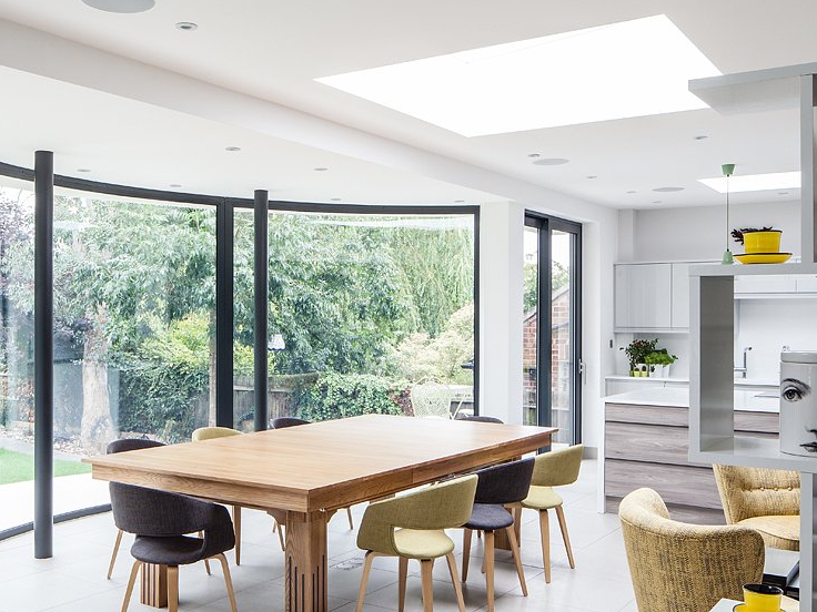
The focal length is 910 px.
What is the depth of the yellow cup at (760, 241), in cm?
182.7
